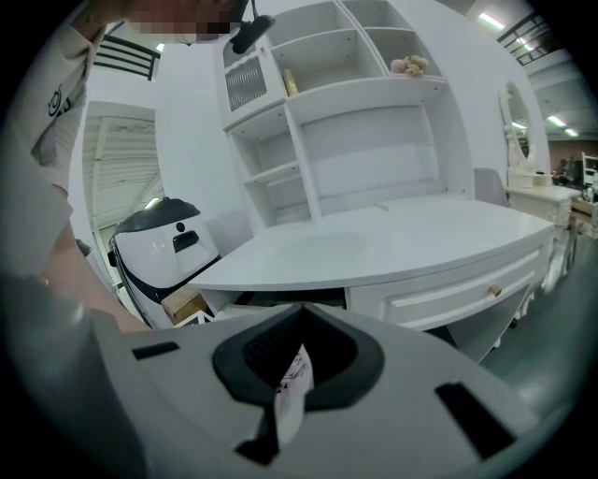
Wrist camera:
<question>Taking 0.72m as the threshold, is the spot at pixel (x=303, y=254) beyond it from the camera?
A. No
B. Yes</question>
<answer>A.</answer>
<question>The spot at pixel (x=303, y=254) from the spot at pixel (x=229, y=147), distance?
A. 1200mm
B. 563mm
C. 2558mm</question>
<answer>B.</answer>
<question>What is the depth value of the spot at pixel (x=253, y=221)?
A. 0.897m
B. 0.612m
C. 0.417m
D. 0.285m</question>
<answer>B.</answer>
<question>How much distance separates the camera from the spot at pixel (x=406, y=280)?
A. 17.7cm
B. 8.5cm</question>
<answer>A.</answer>
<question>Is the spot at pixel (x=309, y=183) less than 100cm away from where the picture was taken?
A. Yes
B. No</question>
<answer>A.</answer>
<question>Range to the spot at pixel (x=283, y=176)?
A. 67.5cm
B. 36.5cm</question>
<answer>A.</answer>
